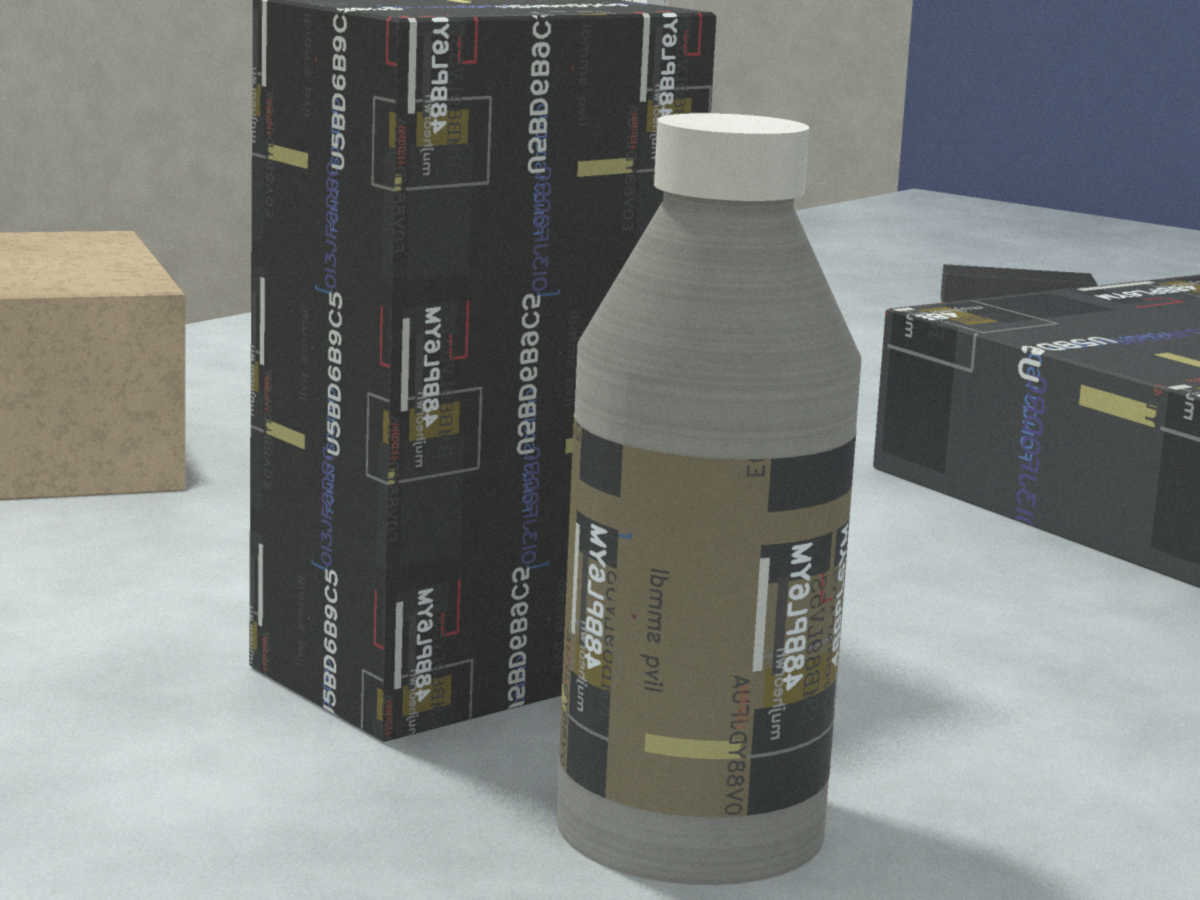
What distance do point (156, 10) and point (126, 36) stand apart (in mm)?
88

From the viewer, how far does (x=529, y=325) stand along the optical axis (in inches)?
20.64

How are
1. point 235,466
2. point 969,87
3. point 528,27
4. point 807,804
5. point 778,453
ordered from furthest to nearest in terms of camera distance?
1. point 969,87
2. point 235,466
3. point 528,27
4. point 807,804
5. point 778,453

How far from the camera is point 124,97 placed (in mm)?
4693

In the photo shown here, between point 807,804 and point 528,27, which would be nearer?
point 807,804

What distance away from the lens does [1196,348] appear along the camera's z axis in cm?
72.0

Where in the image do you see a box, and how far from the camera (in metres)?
(436,329), 0.507 metres

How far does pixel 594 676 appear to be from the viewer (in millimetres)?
461

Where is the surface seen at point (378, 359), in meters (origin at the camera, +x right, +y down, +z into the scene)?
(-0.049, -0.020, 0.505)

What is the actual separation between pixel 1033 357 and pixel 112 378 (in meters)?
0.284

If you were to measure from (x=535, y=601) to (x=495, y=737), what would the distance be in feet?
0.114

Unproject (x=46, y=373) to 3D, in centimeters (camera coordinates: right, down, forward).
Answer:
(-16.7, -2.3, 68.8)

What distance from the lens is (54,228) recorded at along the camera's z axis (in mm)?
4810

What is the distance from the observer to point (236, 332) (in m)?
0.933

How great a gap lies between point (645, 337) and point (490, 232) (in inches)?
3.22

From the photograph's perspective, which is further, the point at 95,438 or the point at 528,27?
the point at 95,438

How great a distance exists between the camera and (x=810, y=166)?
4349 millimetres

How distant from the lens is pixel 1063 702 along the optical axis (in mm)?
571
